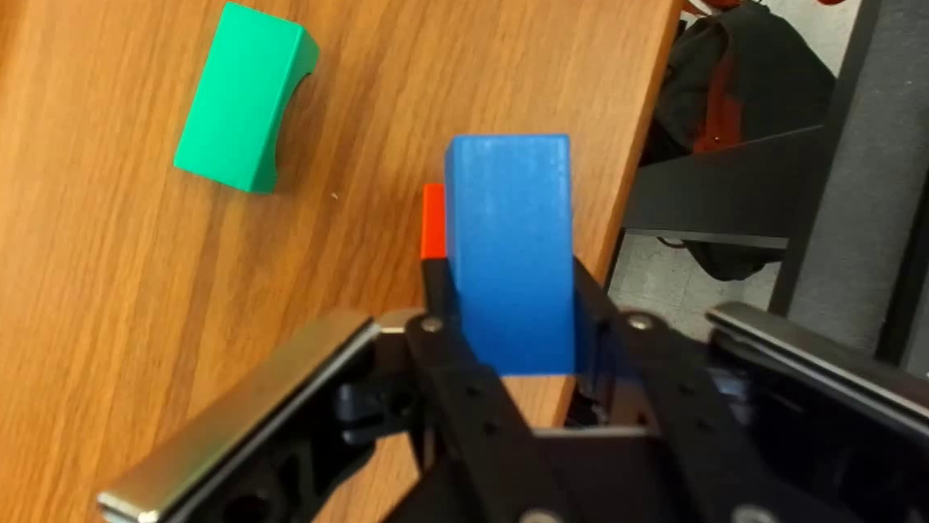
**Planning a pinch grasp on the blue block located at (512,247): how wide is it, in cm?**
~3.2 centimeters

